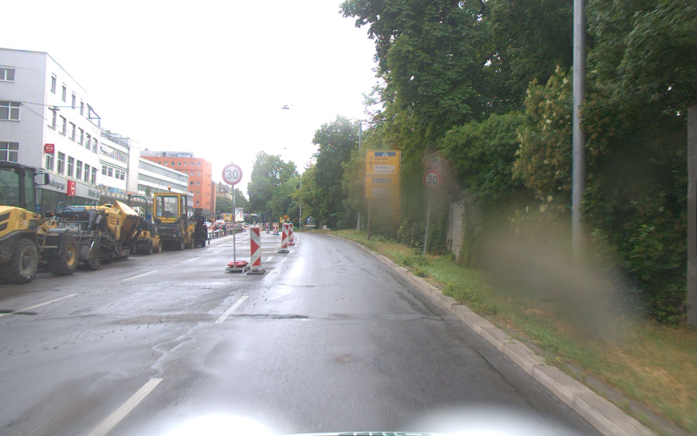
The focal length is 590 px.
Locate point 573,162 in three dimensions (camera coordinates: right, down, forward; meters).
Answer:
(5.08, -1.14, 13.60)

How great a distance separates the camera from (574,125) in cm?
1341

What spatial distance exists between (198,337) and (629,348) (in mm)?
5340

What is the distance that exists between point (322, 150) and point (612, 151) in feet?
188

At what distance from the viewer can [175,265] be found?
63.2 ft

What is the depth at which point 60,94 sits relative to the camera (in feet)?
207

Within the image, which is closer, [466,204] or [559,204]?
[559,204]

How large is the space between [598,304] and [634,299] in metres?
0.88

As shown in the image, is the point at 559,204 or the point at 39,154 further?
the point at 39,154

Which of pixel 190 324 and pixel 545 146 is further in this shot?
pixel 545 146

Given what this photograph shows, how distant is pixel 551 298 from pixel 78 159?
7170 centimetres

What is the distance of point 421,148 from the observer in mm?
31976

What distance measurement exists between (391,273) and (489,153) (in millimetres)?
4361

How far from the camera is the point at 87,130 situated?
76463mm

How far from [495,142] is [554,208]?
3008 mm

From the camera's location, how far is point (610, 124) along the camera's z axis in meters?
13.1

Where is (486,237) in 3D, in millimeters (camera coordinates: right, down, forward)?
(3996, 661, 17662)

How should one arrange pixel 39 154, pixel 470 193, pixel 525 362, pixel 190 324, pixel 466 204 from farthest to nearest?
pixel 39 154 → pixel 466 204 → pixel 470 193 → pixel 190 324 → pixel 525 362

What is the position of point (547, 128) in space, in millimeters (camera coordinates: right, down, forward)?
(4648, -1958, 14091)

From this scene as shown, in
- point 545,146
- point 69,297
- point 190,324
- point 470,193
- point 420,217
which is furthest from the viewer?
point 420,217

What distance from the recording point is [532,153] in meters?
14.5

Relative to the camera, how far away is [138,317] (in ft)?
29.6

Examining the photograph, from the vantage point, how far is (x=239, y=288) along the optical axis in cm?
1255
